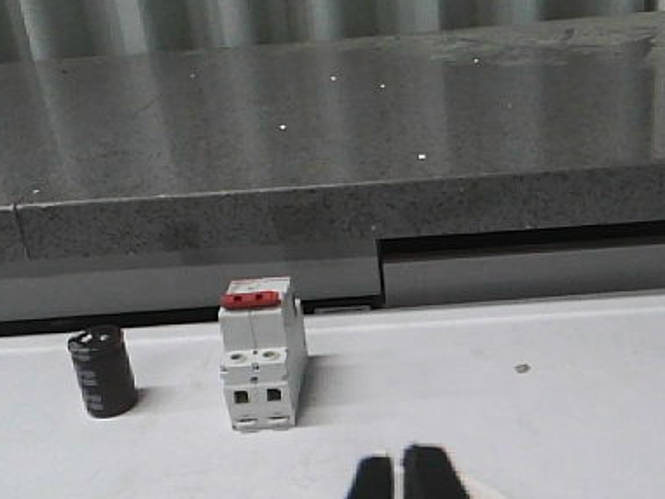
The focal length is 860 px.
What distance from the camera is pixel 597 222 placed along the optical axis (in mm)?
553

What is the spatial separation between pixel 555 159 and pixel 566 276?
80 mm

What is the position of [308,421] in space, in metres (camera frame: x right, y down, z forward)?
(-0.014, 0.095, 0.476)

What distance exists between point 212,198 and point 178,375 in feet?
0.379

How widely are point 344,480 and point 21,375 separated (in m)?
0.245

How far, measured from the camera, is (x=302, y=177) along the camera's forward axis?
57.8cm

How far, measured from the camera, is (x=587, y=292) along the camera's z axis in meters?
0.581

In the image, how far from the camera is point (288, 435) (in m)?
0.465

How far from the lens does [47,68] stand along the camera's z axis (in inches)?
40.76

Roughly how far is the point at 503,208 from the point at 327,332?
142 mm

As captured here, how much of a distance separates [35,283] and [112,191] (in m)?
0.084

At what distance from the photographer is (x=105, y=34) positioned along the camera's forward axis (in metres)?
1.084

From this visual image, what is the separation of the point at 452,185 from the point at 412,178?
2.6cm

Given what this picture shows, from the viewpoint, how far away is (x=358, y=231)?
56.6 centimetres

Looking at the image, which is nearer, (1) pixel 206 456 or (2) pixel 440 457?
(2) pixel 440 457

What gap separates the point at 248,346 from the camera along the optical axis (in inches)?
18.62

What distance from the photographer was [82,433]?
1.611 ft

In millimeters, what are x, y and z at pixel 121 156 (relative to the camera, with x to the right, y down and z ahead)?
(-157, -70, 663)

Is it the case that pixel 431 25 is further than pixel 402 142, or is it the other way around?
pixel 431 25

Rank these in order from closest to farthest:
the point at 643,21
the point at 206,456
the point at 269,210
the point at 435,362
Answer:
1. the point at 206,456
2. the point at 435,362
3. the point at 269,210
4. the point at 643,21

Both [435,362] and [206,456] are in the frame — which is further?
[435,362]

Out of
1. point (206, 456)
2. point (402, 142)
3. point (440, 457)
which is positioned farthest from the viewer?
point (402, 142)

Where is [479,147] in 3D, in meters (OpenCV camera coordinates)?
(0.103, -0.072, 0.603)
